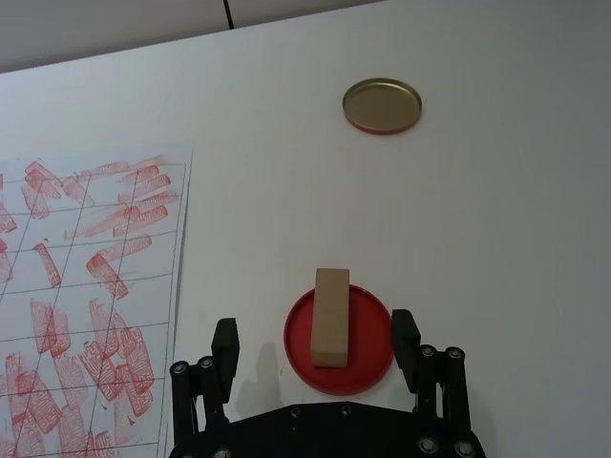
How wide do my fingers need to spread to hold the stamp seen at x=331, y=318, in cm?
1.9 centimetres
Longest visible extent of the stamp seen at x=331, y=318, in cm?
Maybe 5.2 centimetres.
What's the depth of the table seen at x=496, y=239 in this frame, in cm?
Estimated at 24.9 centimetres.
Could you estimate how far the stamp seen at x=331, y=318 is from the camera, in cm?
Approximately 19.4 centimetres.
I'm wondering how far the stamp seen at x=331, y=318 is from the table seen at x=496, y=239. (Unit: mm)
Approximately 132 millimetres.
